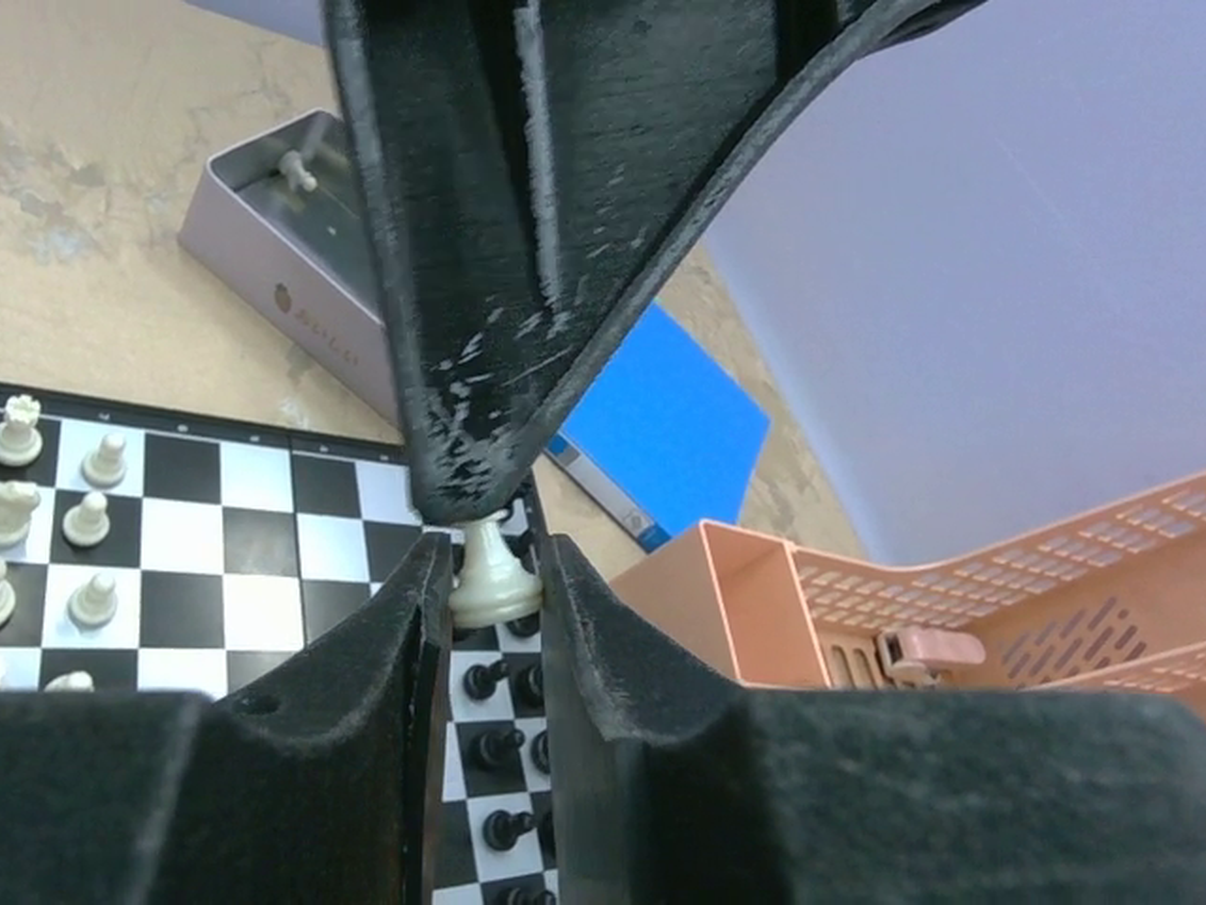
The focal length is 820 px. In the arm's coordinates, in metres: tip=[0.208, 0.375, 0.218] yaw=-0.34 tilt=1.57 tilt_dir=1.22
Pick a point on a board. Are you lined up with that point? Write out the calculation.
Board: at (268, 526)
Spot straight below the gripper: (195, 822)
Gap right in the picture ≈ 0.000 m
Gap up in the picture ≈ 0.116 m
Picture right, in the arm's axes = (cos(yaw), sin(yaw)) = (cos(-0.34), sin(-0.34)) = (0.943, -0.333)
Picture up, in the arm's axes = (-sin(yaw), cos(yaw)) = (0.333, 0.943)
Move = gap right × picture right + gap up × picture up = 0.000 × (0.943, -0.333) + 0.116 × (0.333, 0.943) = (0.039, 0.109) m
Goal = tip + move = (0.208, 0.375) + (0.039, 0.109) = (0.247, 0.484) m
Distance to move = √(0.039² + 0.109²) = 0.116 m
Lined up (within 0.02 m)? 0.116 ≥ 0.02, so no
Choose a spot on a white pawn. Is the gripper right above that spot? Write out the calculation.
White pawn: at (14, 434)
Spot straight below the gripper: (195, 822)
Gap right in the picture ≈ -0.101 m
Gap up in the picture ≈ 0.116 m
Picture right, in the arm's axes = (cos(yaw), sin(yaw)) = (cos(-0.34), sin(-0.34)) = (0.943, -0.333)
Picture up, in the arm's axes = (-sin(yaw), cos(yaw)) = (0.333, 0.943)
Move = gap right × picture right + gap up × picture up = -0.101 × (0.943, -0.333) + 0.116 × (0.333, 0.943) = (-0.057, 0.143) m
Goal = tip + move = (0.208, 0.375) + (-0.057, 0.143) = (0.151, 0.518) m
Distance to move = √((-0.057)² + 0.143²) = 0.154 m
Lined up (within 0.02 m)? 0.154 ≥ 0.02, so no
